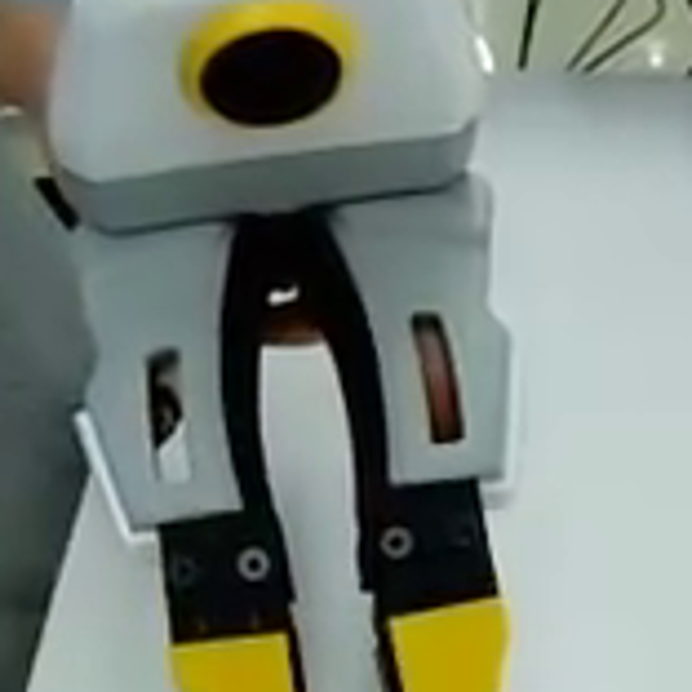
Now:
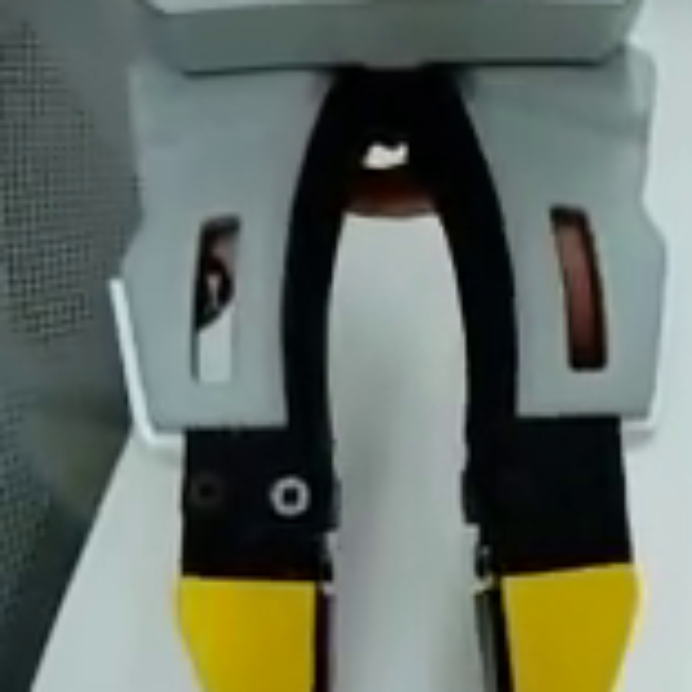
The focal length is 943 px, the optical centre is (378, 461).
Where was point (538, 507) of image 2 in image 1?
[416, 560]
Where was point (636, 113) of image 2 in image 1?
[477, 227]
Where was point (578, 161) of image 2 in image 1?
[430, 271]
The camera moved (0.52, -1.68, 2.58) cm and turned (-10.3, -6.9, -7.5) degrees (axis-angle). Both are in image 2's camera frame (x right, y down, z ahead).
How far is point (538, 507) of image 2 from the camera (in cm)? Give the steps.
Match in image 1: (416, 560)
Lens distortion: small
Corrected for the turn = (416, 560) rotated by (10.3, 6.9, 7.5) degrees = (528, 402)
Disparity in y = 402 - 507 = -105 px
Pixels from centre = 402 - 461 = -59 px
Depth = (focal length × move down - pixels from centre × move ahead) / disparity = (943 × (-1.68) - (-59) × 2.58) / (-105) = (-1584.24 - (-152.22)) / (-105) = -1432.02 / (-105) = 13.6 cm
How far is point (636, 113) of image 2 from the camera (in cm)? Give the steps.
Match in image 1: (477, 227)
Lens distortion: too large to triangulate
Depth by eye ≈ 14.1 cm
